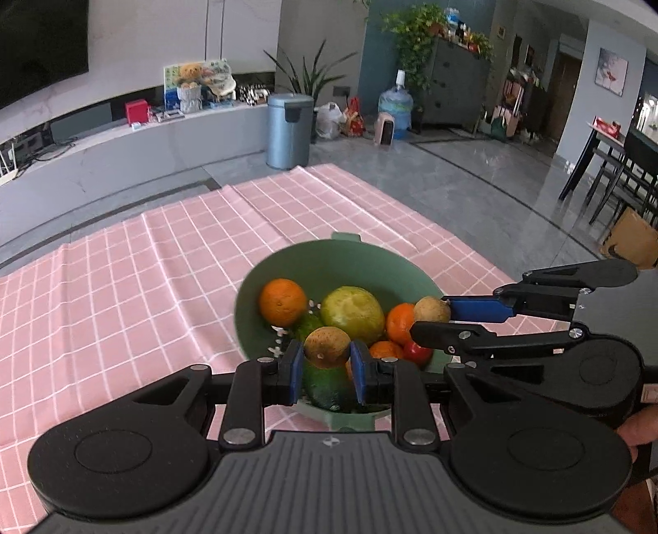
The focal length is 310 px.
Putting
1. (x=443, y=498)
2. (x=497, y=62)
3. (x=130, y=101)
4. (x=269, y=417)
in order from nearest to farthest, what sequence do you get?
(x=443, y=498) < (x=269, y=417) < (x=130, y=101) < (x=497, y=62)

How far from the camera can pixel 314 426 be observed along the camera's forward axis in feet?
0.83

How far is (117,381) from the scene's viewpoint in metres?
0.25

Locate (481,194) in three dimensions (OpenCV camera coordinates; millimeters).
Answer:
(917, -484, 1666)

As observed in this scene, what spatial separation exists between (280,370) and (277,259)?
0.670ft

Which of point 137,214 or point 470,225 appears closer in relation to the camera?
point 137,214

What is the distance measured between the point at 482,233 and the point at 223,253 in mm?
1271

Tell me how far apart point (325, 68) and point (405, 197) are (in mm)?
1228

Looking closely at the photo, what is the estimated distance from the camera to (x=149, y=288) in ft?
1.16

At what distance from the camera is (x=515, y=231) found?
1401 millimetres

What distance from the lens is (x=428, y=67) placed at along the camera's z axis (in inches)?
80.68

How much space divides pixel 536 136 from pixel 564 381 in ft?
18.15

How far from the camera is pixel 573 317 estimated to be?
0.377 feet

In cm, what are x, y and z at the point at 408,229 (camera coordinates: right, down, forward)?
(13.3, -7.6, 51.2)

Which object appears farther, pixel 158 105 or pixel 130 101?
pixel 158 105

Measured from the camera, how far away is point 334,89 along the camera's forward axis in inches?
80.62

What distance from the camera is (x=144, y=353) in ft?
0.93

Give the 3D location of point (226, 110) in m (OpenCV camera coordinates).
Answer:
(-0.577, -0.904, 1.446)

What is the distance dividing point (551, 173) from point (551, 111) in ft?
9.02

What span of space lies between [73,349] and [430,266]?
501 millimetres

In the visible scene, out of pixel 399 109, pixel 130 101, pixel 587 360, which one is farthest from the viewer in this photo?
pixel 399 109

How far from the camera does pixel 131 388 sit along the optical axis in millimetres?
249

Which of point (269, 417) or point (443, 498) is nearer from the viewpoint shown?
point (443, 498)
